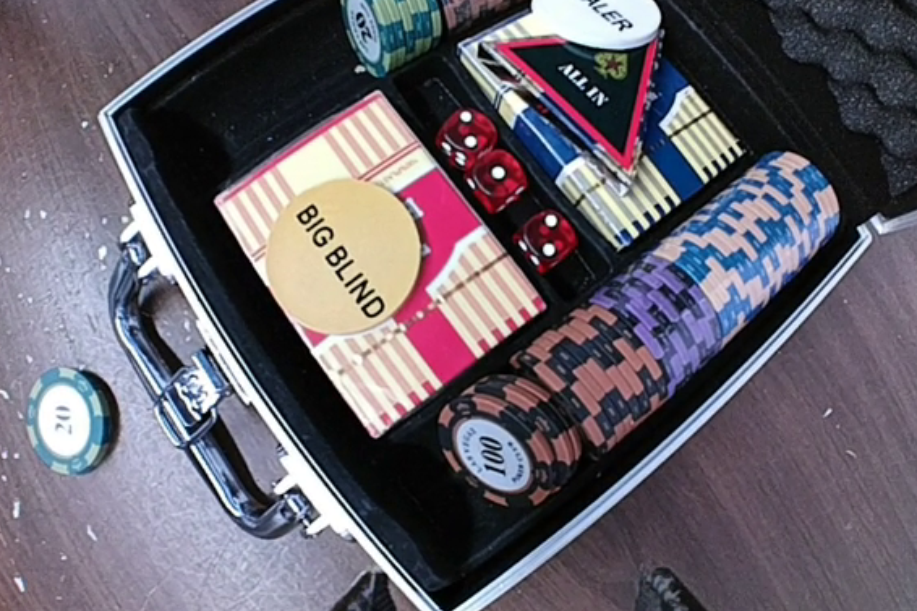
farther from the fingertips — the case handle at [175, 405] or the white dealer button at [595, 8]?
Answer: The white dealer button
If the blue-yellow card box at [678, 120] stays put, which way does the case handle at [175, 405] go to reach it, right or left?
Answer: Right
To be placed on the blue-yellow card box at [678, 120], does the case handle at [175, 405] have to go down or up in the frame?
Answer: Up
